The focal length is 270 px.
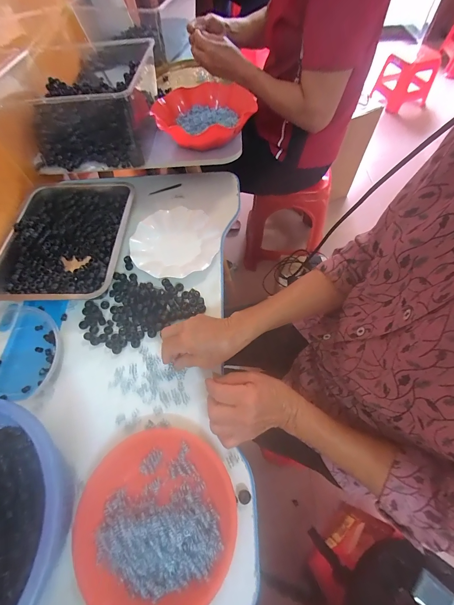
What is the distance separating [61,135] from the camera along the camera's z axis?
613 millimetres

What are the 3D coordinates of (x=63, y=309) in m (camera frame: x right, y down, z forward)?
(-0.305, 0.014, 0.499)

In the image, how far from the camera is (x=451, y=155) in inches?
9.36

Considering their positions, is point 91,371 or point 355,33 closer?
point 91,371

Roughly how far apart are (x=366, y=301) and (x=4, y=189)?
0.717 m

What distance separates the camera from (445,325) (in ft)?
0.726

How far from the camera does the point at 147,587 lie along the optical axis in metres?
0.303

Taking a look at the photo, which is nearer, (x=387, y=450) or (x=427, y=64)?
(x=387, y=450)

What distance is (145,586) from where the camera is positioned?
303mm

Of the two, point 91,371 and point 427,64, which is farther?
point 427,64

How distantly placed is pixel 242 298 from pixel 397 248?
3.177 feet

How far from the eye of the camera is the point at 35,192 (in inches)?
23.63

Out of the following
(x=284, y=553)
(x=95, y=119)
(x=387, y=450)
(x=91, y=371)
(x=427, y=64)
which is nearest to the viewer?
(x=387, y=450)

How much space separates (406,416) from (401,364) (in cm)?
6.8

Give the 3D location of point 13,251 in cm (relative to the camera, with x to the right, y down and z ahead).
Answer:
(-42.9, -10.3, 53.6)

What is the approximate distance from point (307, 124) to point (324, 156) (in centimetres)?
18.9

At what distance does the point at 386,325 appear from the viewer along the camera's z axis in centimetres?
31.5

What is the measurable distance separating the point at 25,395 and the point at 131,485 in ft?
0.749

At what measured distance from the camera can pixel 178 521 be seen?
32.3cm

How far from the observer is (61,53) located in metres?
0.669

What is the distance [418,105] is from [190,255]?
8.156 ft

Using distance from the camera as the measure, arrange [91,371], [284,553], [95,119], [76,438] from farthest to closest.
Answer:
1. [284,553]
2. [95,119]
3. [91,371]
4. [76,438]

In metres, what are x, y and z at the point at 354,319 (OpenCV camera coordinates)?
(0.182, 0.025, 0.381)
